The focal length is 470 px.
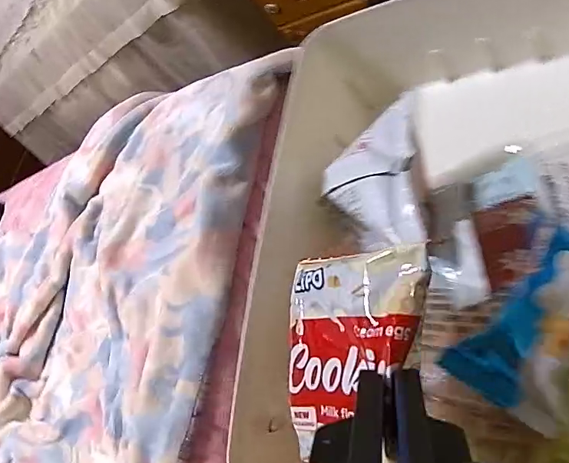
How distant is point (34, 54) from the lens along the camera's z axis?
1592 mm

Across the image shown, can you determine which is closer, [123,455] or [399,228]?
[399,228]

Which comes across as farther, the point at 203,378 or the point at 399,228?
the point at 203,378

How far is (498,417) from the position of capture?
15.3 cm

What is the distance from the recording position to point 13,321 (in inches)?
35.60

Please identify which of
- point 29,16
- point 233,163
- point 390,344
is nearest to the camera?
point 390,344

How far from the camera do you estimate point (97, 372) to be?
0.70 m

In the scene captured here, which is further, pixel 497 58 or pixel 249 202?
pixel 249 202

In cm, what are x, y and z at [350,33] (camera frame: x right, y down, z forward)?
(4.3, -14.7, 32.5)

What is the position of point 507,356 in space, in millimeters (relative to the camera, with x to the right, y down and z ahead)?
(73, 41, 138)

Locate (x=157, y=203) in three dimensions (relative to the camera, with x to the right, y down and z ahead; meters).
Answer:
(-0.212, -0.047, 0.764)

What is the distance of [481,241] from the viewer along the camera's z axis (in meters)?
0.20

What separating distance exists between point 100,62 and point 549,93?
1616 millimetres

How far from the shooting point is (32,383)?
2.700 feet

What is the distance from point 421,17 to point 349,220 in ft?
0.51

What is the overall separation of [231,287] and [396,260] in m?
0.48

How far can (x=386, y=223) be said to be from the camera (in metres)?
0.24

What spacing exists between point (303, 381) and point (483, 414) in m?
0.07

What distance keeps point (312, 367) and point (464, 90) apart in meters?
0.27

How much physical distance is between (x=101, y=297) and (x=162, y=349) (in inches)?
8.97

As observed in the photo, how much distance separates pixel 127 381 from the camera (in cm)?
62.0

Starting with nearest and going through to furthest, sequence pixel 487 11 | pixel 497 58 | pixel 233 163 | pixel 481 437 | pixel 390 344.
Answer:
pixel 390 344 < pixel 481 437 < pixel 487 11 < pixel 497 58 < pixel 233 163

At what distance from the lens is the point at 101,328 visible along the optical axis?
29.01 inches
